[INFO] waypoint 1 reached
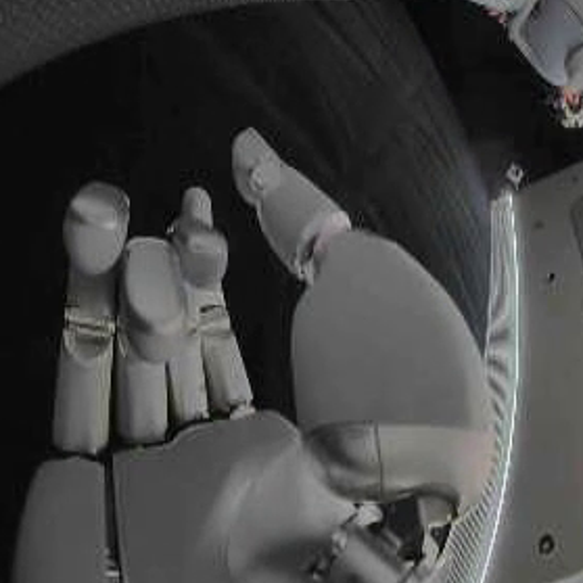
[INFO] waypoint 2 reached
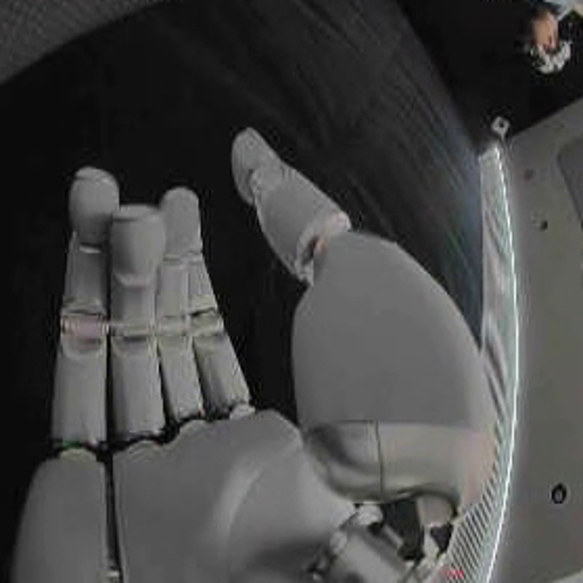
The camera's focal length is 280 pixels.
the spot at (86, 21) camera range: 16.9 centimetres
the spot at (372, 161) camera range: 124.3 centimetres
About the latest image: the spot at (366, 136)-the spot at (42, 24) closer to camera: The spot at (42, 24)
